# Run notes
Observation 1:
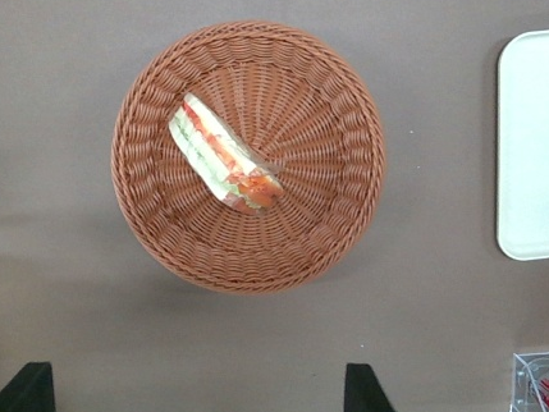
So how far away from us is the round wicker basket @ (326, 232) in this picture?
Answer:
approx. 575 millimetres
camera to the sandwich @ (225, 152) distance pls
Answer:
approx. 474 millimetres
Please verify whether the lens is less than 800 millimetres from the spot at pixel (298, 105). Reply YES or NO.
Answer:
YES
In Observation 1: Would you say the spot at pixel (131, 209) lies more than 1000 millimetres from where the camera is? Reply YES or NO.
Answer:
NO
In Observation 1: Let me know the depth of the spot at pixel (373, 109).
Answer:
approx. 528 millimetres
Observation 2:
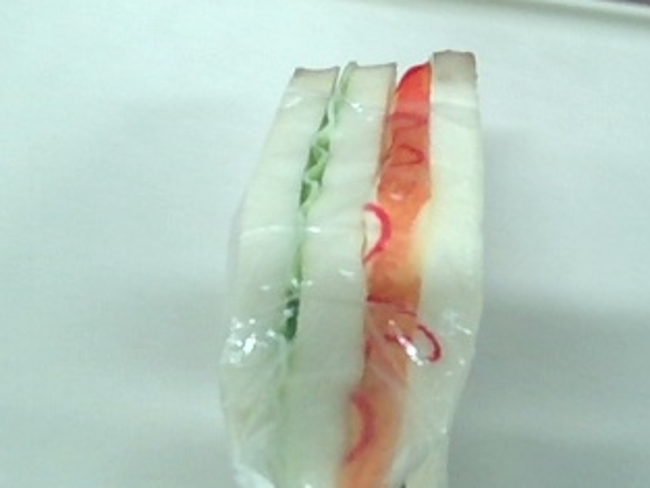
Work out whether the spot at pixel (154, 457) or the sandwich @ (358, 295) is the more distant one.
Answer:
the spot at pixel (154, 457)
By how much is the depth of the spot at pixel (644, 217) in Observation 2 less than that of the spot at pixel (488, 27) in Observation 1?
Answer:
300 millimetres
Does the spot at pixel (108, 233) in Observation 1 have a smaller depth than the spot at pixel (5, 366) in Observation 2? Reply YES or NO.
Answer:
NO
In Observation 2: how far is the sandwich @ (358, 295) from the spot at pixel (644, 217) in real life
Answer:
approx. 172 millimetres
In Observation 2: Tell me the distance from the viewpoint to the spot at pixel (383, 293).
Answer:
approx. 137 millimetres
